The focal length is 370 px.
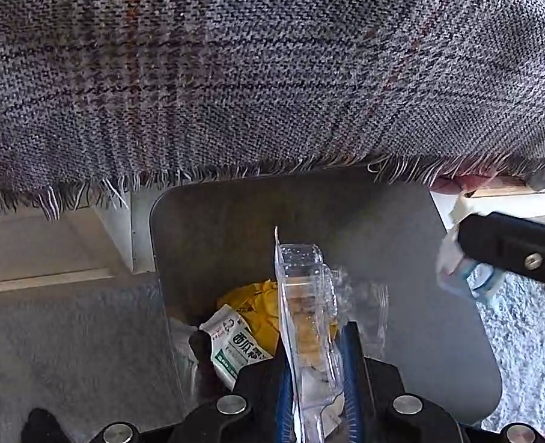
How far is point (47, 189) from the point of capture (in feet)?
0.60

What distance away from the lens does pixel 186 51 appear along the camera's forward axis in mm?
133

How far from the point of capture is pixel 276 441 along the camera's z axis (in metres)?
0.07

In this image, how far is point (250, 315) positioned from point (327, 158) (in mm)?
184

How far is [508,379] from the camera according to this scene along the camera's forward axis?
1.378 ft

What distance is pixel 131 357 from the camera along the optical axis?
1.241 feet

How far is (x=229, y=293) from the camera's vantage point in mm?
379

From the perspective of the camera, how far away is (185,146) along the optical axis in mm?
187

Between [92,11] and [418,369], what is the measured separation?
0.797 ft

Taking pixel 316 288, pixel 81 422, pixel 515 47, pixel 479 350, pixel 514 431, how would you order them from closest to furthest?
1. pixel 514 431
2. pixel 316 288
3. pixel 515 47
4. pixel 479 350
5. pixel 81 422

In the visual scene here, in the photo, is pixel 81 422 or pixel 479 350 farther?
pixel 81 422

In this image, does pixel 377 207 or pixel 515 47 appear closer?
pixel 515 47

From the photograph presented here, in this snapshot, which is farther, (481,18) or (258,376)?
(481,18)

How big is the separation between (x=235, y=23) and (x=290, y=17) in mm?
21

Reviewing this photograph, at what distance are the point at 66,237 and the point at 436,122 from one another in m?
0.31

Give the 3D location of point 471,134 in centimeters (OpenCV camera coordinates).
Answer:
(13.5, -6.2, 22.3)

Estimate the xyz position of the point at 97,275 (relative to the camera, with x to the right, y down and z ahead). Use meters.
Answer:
(-0.198, 0.057, 0.379)

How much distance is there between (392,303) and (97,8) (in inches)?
8.59

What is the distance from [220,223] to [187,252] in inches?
1.07

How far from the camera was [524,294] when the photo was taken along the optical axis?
0.49m

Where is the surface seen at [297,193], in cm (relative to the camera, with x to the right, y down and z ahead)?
(1.6, -1.8, 24.1)

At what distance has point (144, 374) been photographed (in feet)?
1.22

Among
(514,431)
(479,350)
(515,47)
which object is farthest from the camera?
(479,350)
